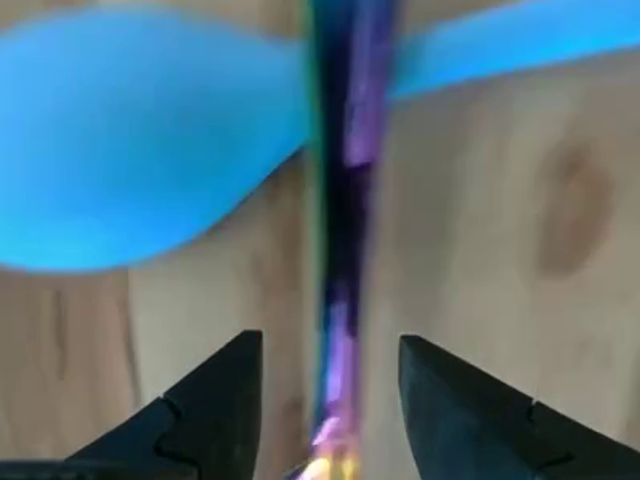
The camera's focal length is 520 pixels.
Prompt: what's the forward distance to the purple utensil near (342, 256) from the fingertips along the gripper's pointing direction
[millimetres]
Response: In the gripper's forward direction, the gap from the tips to the purple utensil near (342, 256) measures 20 millimetres.

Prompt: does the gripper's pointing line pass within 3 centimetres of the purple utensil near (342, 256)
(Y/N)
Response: Y

